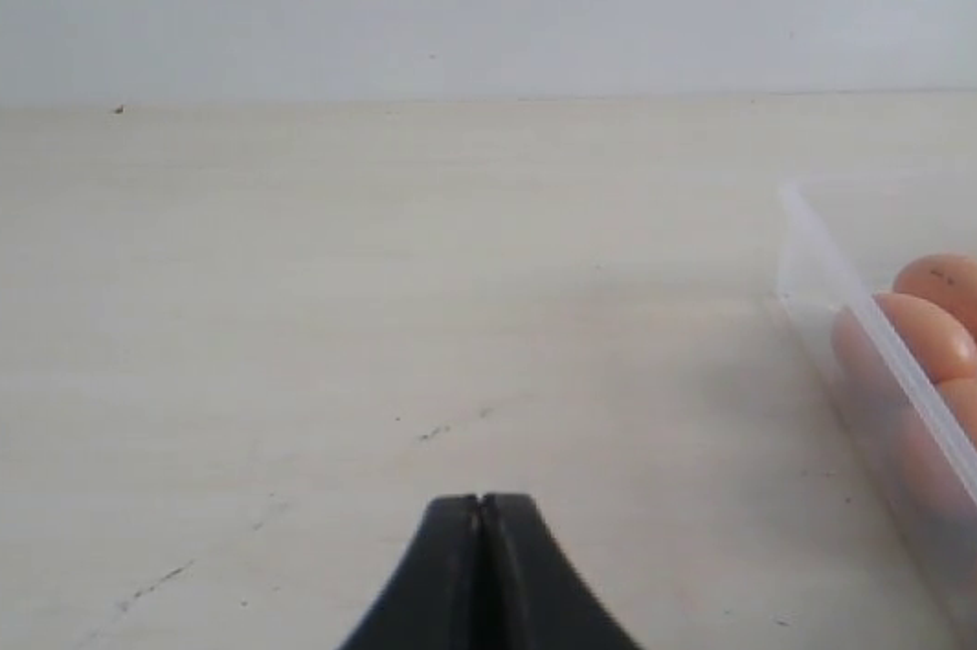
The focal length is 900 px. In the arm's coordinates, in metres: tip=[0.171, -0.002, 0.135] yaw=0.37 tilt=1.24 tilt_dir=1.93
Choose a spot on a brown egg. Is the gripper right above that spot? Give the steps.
Brown egg: pixel (959, 283)
Where the gripper would land: below the picture
Error right in the picture ≈ 0.204 m
Error up in the picture ≈ 0.229 m
Picture right, in the arm's axes = (cos(yaw), sin(yaw)) = (cos(0.37), sin(0.37)) = (0.932, 0.362)
Picture up, in the arm's axes = (-sin(yaw), cos(yaw)) = (-0.362, 0.932)
Move = error right × picture right + error up × picture up = 0.204 × (0.932, 0.362) + 0.229 × (-0.362, 0.932) = (0.107, 0.287) m
Target = tip + move = (0.171, -0.002) + (0.107, 0.287) = (0.278, 0.285) m
Distance to move = √(0.107² + 0.287²) = 0.306 m
Lined up (within 0.02 m)? 0.306 ≥ 0.02, so no
